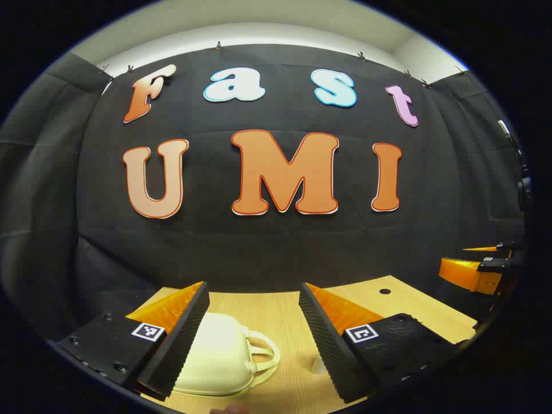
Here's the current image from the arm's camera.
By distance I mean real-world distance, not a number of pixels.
The distance separating point (402, 179) and point (274, 107) is roughly 55.9 cm.
Measured point to point, point (394, 196) and point (217, 177) are 64.1 cm apart.
The distance from the camera to point (394, 196) is 59.1 cm.
In camera coordinates, point (332, 154) has a depth of 57.6 cm.
